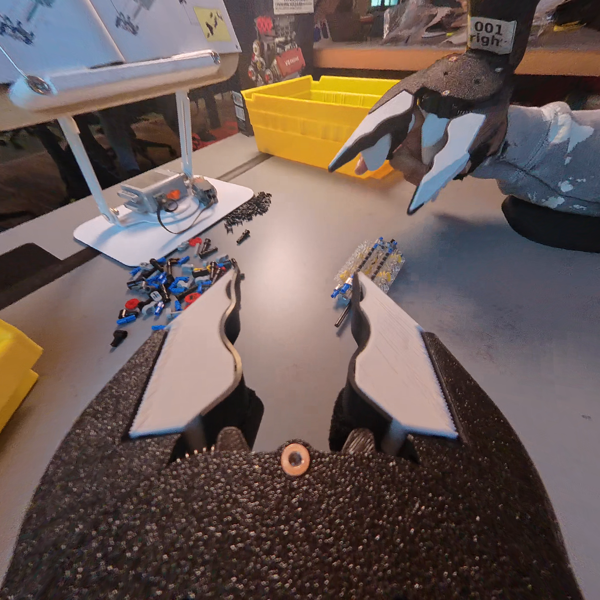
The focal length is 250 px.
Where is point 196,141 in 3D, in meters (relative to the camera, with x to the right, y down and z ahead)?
(-0.760, -1.163, 1.846)

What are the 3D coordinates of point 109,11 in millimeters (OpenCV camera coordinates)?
(-167, -253, 221)

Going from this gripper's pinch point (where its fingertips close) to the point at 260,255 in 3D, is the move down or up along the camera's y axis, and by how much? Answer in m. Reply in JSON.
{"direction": "up", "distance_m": 0.040}

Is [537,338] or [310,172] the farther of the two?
[310,172]

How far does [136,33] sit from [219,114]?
3.740ft

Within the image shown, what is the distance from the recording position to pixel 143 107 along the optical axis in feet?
5.994

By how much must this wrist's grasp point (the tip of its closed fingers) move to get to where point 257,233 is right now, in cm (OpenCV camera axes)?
(-5.8, -7.6, 18.7)

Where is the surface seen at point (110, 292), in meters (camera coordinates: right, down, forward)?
(-0.205, -0.008, 0.272)

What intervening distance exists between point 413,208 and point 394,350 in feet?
0.573

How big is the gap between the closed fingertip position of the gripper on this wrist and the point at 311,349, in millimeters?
87

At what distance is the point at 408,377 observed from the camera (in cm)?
7.5

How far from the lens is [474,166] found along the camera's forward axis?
0.242 m

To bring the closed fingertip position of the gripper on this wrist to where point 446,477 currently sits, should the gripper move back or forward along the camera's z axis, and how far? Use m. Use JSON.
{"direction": "back", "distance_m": 0.100}

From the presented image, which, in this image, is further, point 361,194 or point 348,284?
point 361,194

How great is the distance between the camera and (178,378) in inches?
2.90

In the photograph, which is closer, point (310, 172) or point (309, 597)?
point (309, 597)

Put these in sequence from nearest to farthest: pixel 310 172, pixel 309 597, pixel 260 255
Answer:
pixel 309 597, pixel 260 255, pixel 310 172

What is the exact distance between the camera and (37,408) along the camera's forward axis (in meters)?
0.190

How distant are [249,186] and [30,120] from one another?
27.1cm

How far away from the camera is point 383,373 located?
0.076m

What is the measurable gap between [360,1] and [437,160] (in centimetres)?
78.9

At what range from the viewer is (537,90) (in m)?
0.499

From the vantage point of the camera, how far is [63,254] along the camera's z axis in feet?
1.056

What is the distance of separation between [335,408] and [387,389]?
0.124 metres

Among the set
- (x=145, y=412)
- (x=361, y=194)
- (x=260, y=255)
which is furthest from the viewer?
(x=361, y=194)

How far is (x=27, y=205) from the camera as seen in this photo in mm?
1881

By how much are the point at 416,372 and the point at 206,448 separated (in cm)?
6.3
